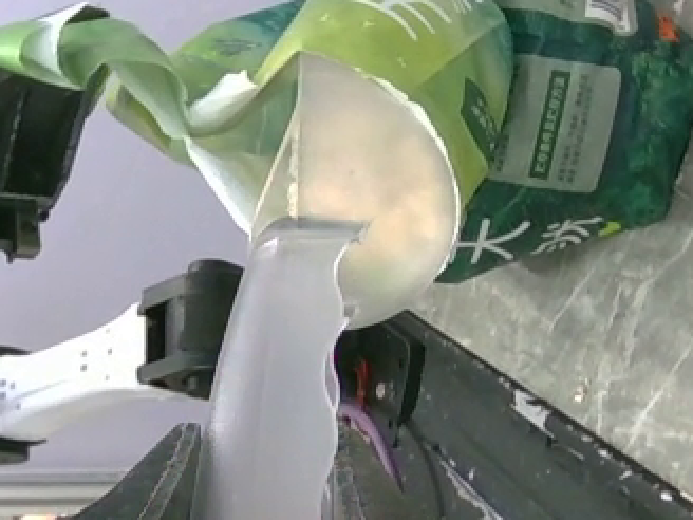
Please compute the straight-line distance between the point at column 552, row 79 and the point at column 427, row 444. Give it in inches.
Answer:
9.8 inches
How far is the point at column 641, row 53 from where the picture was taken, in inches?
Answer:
12.1 inches
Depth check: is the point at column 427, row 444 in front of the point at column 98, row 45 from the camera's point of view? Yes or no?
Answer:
no
